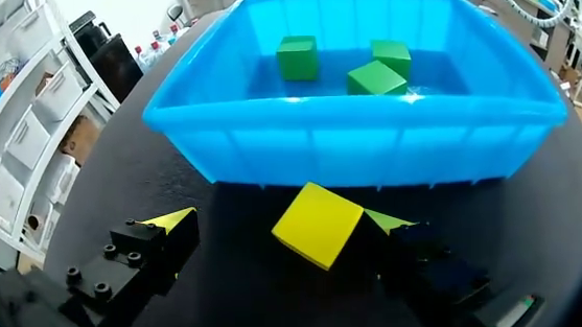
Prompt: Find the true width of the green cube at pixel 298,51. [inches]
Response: ~1.4 in

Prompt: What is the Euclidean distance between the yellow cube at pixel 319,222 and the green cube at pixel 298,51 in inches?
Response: ~5.2 in

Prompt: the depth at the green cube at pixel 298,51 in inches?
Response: ~6.7 in

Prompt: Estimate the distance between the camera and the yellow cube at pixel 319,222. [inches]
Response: ~3.4 in

